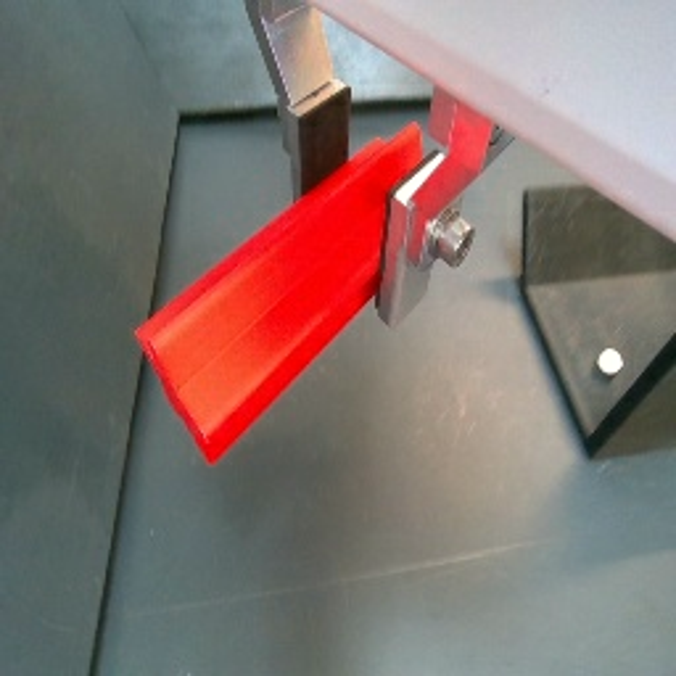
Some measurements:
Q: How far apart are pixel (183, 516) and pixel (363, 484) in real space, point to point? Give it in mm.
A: around 77 mm
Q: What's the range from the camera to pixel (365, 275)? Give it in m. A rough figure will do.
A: around 0.13 m
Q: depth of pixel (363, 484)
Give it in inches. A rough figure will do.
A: around 7 in
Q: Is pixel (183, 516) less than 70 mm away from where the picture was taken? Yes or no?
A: no
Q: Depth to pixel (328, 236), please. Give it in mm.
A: around 132 mm
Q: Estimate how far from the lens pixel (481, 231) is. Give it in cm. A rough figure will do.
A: around 26 cm
